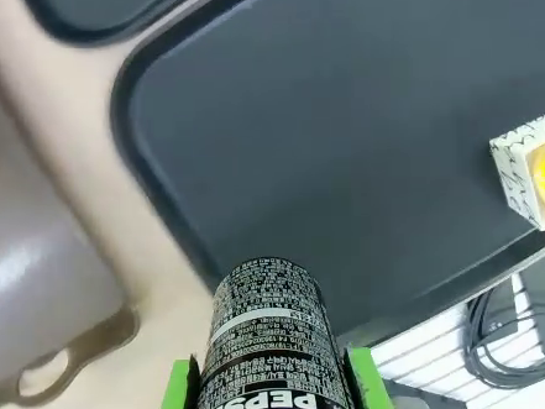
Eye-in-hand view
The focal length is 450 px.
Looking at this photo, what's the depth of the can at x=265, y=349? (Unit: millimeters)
124 mm
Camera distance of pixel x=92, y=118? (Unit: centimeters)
29.9 cm
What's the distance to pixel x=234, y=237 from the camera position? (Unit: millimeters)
315 mm
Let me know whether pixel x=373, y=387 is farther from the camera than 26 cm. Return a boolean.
false
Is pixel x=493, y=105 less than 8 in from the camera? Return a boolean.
false
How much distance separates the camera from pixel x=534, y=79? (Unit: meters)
0.270 m
